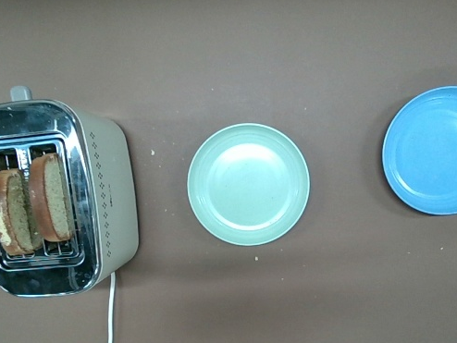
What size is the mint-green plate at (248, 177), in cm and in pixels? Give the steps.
Physical size ≈ 19.9 cm
Edges: (248, 124), (248, 245)
Apparent size = 245 - 124 = 121 px
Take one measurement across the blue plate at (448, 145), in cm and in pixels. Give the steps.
Physical size ≈ 19.7 cm
Edges: (447, 87), (447, 214)
Apparent size = 214 - 87 = 127 px
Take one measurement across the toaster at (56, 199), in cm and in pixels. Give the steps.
Physical size ≈ 24.4 cm
Edges: (37, 99), (74, 292)
Apparent size = √((74 - 37)² + (292 - 99)²) = 197 px
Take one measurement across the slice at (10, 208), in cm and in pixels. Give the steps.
Physical size ≈ 10.1 cm
Edges: (0, 171), (23, 254)
Apparent size = √((23 - 0)² + (254 - 171)²) = 86 px
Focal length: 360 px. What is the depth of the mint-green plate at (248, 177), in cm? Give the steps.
Depth = focal length × physical size / apparent size = 360 × 19.9 / 121 = 59.2 cm
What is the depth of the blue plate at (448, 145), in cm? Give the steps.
Depth = focal length × physical size / apparent size = 360 × 19.7 / 127 = 55.8 cm
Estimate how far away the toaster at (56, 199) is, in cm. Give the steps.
Depth = focal length × physical size / apparent size = 360 × 24.4 / 197 = 44.6 cm
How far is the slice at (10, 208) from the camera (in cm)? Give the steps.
Depth = focal length × physical size / apparent size = 360 × 10.1 / 86 = 42.3 cm
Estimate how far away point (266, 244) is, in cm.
62.2
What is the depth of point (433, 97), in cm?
55.5
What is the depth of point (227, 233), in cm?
60.8
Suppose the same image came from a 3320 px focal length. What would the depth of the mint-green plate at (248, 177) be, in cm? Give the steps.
Depth = focal length × physical size / apparent size = 3320 × 19.9 / 121 = 546.0 cm
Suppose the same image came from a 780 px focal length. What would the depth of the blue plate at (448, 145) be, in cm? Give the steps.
Depth = focal length × physical size / apparent size = 780 × 19.7 / 127 = 121.0 cm
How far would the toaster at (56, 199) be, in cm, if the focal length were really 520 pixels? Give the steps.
Depth = focal length × physical size / apparent size = 520 × 24.4 / 197 = 64.4 cm
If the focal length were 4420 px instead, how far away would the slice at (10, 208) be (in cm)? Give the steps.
Depth = focal length × physical size / apparent size = 4420 × 10.1 / 86 = 519.1 cm
